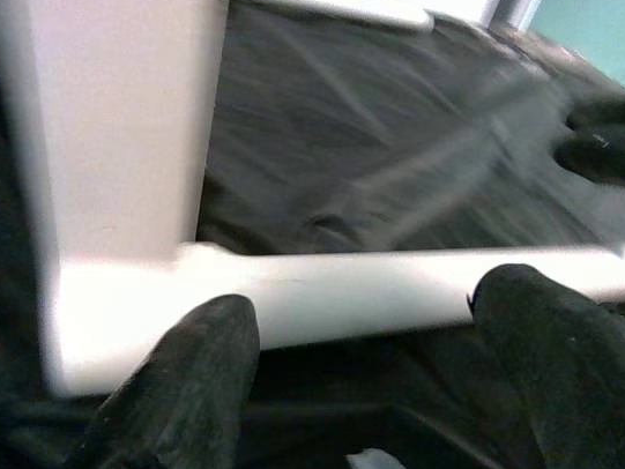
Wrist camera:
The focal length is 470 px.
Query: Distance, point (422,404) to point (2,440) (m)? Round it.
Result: Approximately 0.15 meters
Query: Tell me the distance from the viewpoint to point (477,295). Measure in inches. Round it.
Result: Approximately 4 inches
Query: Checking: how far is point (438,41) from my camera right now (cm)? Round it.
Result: Approximately 59 centimeters
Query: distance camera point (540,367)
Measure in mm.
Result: Approximately 76 millimeters
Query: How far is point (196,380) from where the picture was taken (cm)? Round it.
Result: Approximately 7 centimeters
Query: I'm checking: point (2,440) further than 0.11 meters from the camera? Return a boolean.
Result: True
